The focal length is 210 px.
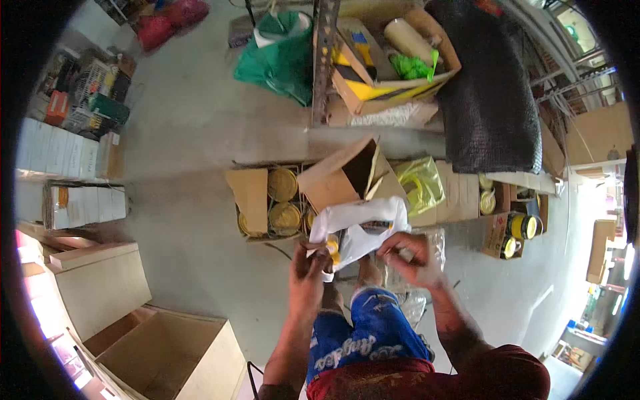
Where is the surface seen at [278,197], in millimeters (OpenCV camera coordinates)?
(-243, -1, 974)

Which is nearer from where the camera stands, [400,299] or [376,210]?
[376,210]

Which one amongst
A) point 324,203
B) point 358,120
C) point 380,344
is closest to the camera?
point 380,344

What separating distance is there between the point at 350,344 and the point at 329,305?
0.907 feet

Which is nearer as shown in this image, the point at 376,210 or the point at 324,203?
the point at 376,210

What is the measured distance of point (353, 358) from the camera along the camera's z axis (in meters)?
0.418

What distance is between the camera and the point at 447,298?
0.961 ft

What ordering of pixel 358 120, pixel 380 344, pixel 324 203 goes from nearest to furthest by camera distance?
pixel 380 344, pixel 324 203, pixel 358 120

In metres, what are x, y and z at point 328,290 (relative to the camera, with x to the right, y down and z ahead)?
(0.001, 0.429, 0.877)

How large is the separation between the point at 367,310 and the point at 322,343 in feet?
0.583

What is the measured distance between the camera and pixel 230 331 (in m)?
1.088

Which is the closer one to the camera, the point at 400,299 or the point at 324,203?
the point at 324,203

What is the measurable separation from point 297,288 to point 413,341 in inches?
15.78

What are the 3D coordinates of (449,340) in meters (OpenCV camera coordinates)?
(0.265, 0.314, 0.306)

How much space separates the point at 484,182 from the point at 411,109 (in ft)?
2.284

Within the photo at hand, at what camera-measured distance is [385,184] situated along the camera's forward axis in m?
0.773

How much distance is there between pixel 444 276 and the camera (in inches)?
12.13

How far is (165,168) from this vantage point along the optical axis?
96.9cm

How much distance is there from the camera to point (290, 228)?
979mm

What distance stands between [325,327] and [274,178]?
0.704 meters

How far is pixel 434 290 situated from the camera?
0.981 feet

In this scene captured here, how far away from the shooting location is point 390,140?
1014mm

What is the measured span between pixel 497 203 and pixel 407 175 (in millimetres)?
1083
